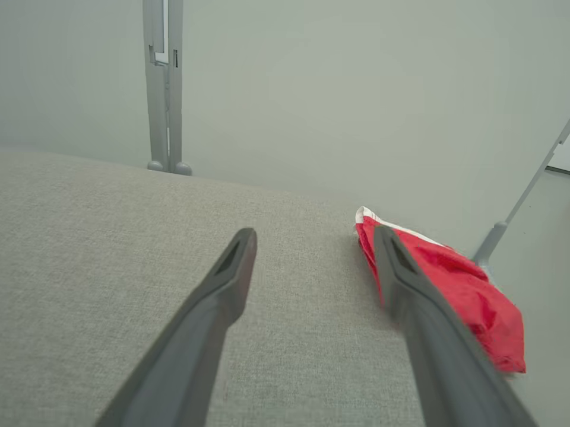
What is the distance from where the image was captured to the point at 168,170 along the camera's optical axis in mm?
789

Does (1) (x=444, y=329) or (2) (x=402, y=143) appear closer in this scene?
(1) (x=444, y=329)

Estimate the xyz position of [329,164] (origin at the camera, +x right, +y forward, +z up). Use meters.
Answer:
(0.119, 0.765, 0.128)

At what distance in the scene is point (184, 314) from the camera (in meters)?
0.074

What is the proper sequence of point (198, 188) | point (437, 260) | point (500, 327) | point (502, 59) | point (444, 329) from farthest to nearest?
point (502, 59) → point (198, 188) → point (437, 260) → point (500, 327) → point (444, 329)

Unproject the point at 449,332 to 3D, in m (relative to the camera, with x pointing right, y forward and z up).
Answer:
(0.037, 0.064, -0.027)

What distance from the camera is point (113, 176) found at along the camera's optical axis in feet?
1.345

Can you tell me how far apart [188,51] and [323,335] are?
649 millimetres

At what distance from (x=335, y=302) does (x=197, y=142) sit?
59.9 centimetres

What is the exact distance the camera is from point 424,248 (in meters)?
0.305

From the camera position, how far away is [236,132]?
0.731m

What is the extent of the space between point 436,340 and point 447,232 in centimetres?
92.8

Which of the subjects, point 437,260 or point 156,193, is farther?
point 156,193

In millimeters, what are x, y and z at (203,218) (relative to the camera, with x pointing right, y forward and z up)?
(-95, 353, -6)

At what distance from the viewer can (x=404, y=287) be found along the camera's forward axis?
0.257ft

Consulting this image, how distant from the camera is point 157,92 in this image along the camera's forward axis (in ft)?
2.235

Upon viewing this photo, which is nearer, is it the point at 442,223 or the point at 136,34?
the point at 136,34

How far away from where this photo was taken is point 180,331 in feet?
0.227

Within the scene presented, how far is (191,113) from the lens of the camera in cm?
71.1

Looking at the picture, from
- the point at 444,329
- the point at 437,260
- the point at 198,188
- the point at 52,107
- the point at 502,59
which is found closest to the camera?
the point at 444,329

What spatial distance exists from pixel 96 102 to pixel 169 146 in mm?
181

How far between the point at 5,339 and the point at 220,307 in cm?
21.5

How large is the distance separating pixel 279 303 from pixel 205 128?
57.8 centimetres
